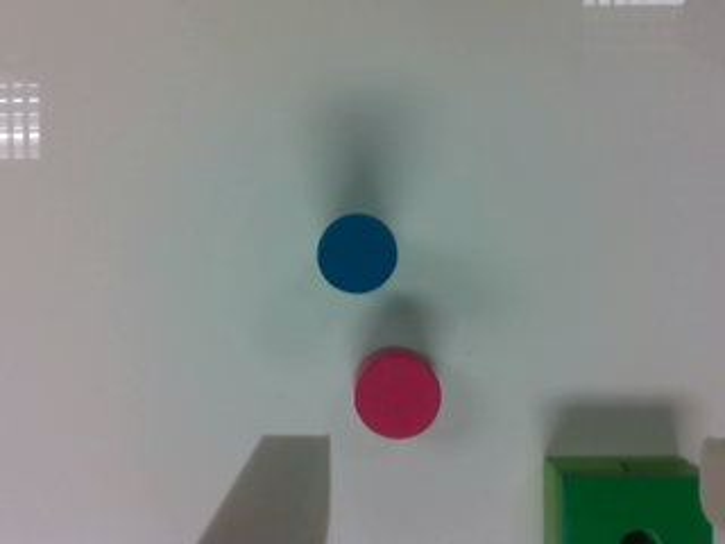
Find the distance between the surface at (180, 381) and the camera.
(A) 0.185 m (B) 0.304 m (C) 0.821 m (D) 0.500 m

B

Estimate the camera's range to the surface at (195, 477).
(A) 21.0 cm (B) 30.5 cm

B

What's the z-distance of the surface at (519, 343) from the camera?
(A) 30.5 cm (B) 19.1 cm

A

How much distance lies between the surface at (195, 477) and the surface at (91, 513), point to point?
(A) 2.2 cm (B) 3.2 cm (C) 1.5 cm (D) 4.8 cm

D

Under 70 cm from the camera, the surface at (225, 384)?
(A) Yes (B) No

A

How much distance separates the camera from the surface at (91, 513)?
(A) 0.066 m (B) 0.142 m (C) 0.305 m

C

